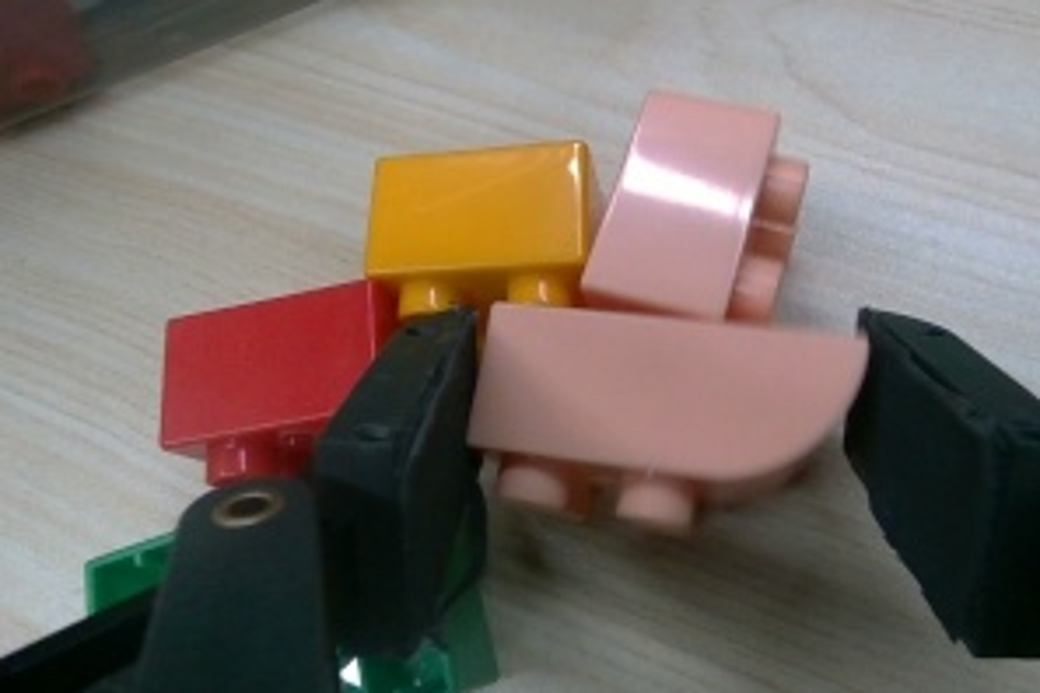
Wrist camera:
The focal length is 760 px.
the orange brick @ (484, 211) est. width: 0.9 inches.
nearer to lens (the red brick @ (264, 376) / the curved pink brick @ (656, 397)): The curved pink brick.
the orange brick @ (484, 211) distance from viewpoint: 4.2 inches.
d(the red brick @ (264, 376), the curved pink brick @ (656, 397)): 2.2 inches.
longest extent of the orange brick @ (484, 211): 1.3 inches.
